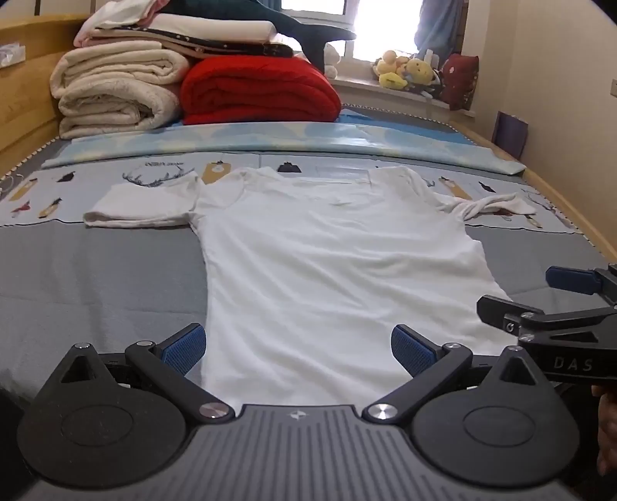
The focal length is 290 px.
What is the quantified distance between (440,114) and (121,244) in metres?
1.74

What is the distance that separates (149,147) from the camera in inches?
27.94

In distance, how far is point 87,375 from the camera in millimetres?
72

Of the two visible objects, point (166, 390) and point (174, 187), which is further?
point (174, 187)

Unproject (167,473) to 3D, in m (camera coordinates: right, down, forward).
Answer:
(-0.025, 0.040, 0.038)

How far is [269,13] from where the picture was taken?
83.7cm

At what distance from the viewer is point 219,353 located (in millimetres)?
275

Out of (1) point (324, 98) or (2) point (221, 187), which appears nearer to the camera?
(2) point (221, 187)

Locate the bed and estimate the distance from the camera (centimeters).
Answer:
[96,269], 35.0 centimeters

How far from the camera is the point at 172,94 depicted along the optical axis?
83.8 cm

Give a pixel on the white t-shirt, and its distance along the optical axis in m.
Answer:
[328, 261], 0.402 m

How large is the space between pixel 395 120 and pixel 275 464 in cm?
148.9

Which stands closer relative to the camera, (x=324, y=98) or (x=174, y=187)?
(x=174, y=187)

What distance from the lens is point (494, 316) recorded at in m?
0.15

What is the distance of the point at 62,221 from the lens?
0.43 metres

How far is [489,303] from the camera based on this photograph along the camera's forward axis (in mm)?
161

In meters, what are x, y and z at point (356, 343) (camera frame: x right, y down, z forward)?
(0.061, 0.095, 0.302)

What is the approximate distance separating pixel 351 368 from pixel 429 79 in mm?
1752

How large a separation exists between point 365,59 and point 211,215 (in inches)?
89.54
